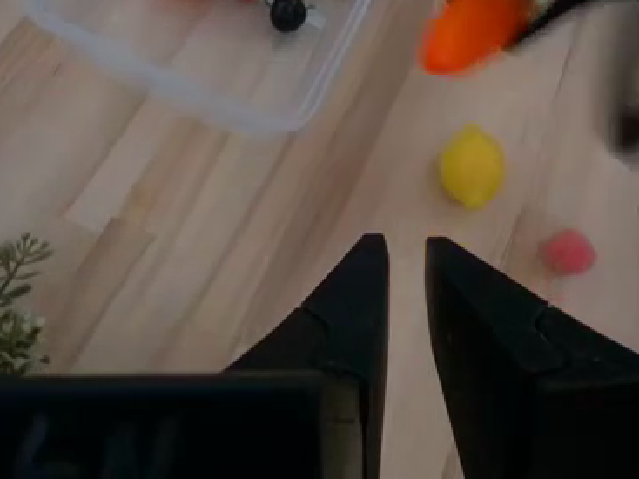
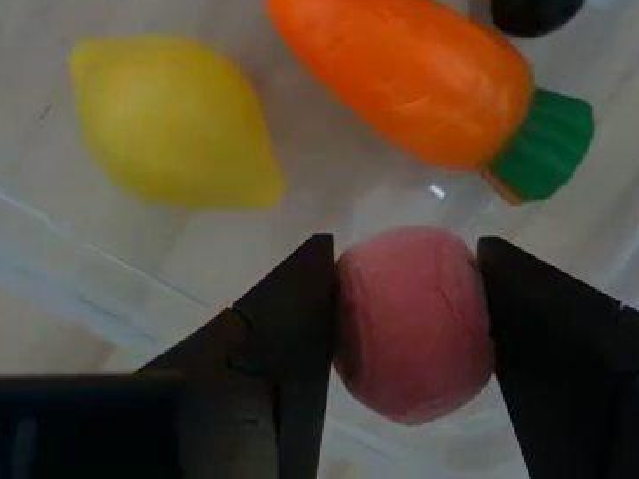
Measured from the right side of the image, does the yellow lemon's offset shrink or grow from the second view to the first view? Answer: Shrink
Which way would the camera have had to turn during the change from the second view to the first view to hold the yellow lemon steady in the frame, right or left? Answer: Right
